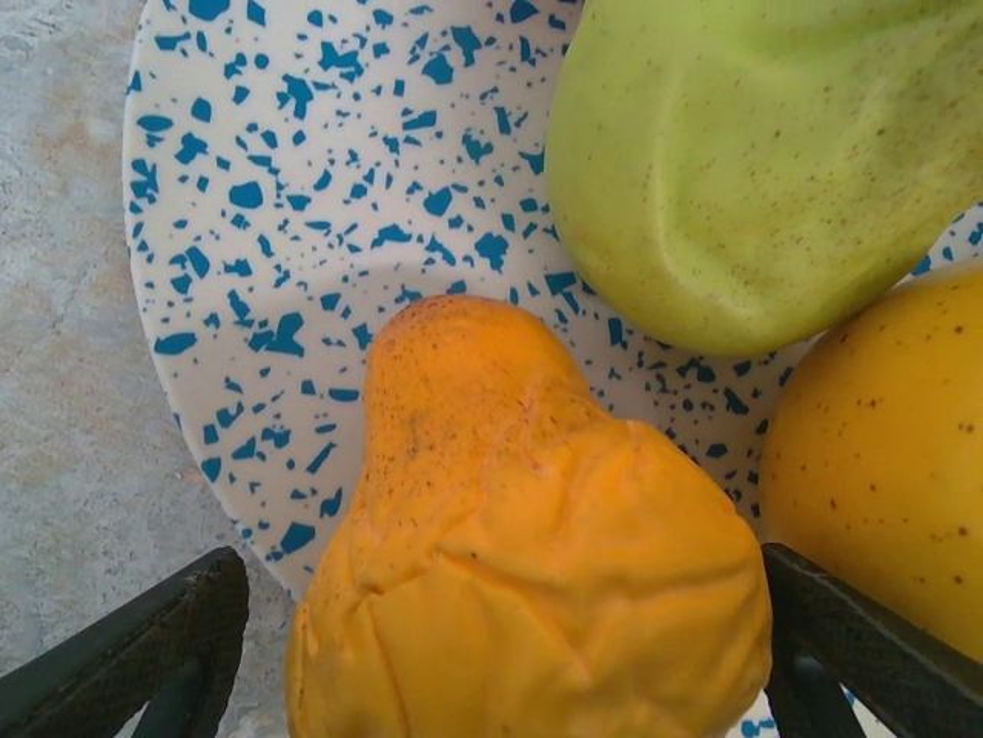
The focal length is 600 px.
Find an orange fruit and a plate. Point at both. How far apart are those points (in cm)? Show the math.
Orange fruit: pixel (524, 569), depth ≈ 6.7 cm
Plate: pixel (307, 199), depth ≈ 12.3 cm
Offset across the image ≈ 7.1 cm
Depth offset = 12.3 - 6.7 = 5.6 cm
Straight-line distance = sqrt(offset across the image^2 + depth offset^2) = sqrt(7.1^2 + 5.6^2) = 9.0 cm
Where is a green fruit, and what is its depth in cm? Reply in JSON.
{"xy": [751, 171], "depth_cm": 7.8}
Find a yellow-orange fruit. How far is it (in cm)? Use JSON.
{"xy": [883, 462], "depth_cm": 7.9}
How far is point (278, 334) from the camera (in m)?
0.12
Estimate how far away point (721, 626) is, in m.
0.07
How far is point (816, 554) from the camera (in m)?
0.09
